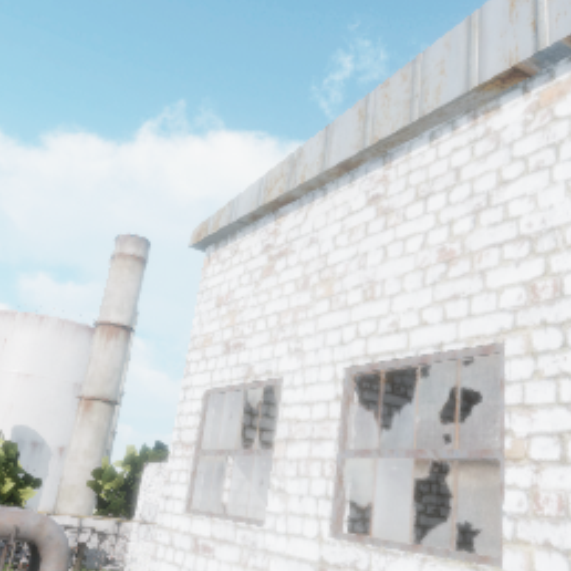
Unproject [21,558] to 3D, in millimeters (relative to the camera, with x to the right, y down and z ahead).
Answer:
(-18942, 19343, 54624)

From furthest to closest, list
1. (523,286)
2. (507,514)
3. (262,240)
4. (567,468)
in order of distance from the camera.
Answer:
(262,240) → (523,286) → (507,514) → (567,468)

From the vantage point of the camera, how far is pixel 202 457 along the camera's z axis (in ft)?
43.7

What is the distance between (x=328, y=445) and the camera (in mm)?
9711

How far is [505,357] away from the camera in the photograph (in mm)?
7365

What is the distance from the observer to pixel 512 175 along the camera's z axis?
7.86 metres

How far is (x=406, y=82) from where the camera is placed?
9.66m

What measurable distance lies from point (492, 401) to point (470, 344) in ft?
37.7

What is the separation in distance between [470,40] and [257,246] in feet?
19.3

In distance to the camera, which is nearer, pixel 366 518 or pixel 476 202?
pixel 476 202

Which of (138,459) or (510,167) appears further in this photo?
(138,459)

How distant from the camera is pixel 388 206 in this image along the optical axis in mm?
9841

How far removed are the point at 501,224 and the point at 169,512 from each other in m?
8.68

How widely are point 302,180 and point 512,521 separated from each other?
6.50 meters

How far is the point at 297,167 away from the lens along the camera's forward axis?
1193 centimetres

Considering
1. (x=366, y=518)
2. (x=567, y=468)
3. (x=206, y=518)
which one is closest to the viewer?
(x=567, y=468)

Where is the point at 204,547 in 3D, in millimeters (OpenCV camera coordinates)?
(-1262, 4135, 12010)

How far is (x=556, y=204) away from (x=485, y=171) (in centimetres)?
125

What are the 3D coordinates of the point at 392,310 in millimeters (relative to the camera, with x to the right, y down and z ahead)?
(1409, 286, 9196)

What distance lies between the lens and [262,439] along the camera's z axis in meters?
15.0

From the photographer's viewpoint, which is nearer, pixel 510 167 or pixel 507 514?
pixel 507 514

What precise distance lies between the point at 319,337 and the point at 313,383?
68 cm

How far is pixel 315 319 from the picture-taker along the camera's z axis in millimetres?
10791
